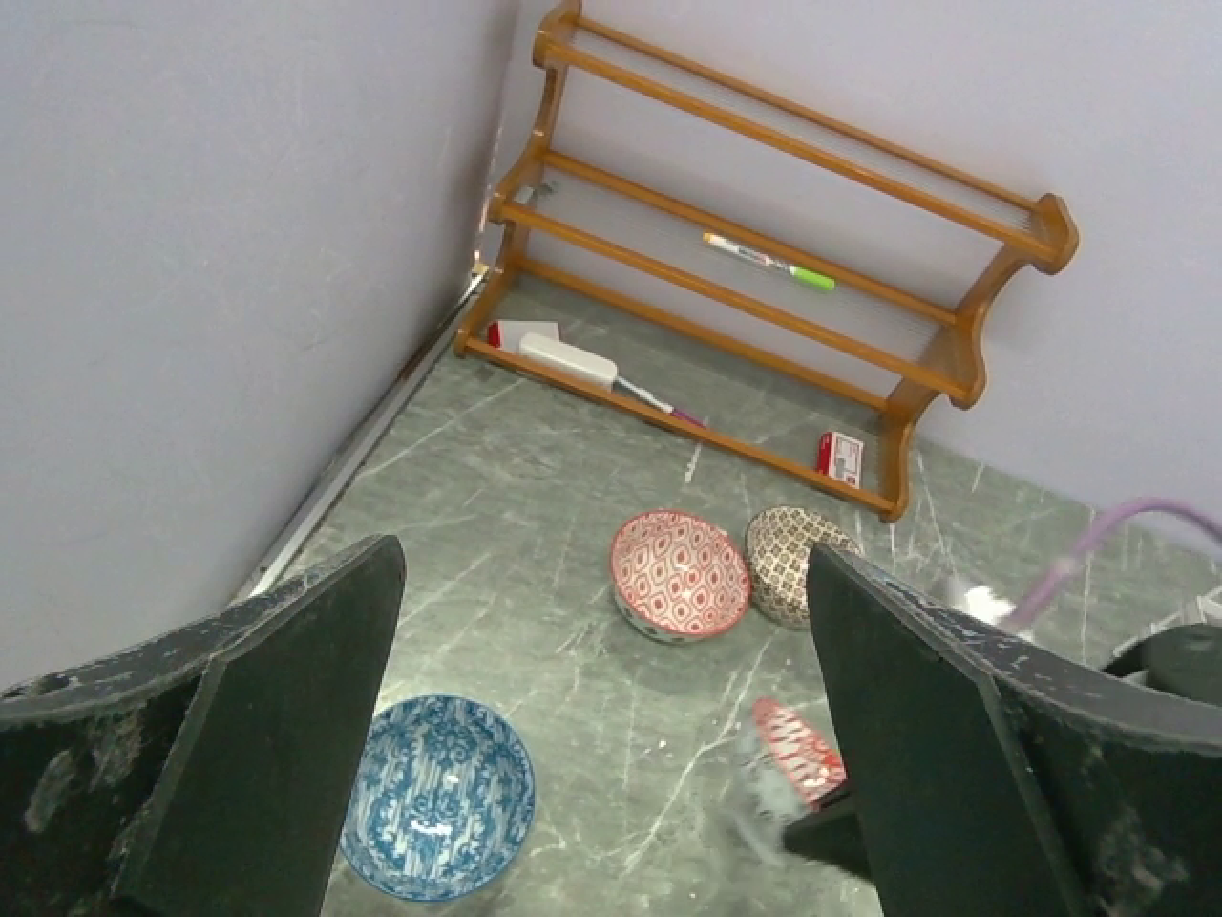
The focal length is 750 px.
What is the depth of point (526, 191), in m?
0.72
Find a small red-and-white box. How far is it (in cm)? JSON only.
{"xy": [837, 459], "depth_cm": 79.6}
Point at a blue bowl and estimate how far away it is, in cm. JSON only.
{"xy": [443, 791], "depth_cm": 48.4}
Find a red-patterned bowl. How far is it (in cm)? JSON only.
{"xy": [680, 577], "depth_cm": 64.5}
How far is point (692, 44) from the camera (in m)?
0.69
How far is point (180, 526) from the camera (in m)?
0.45
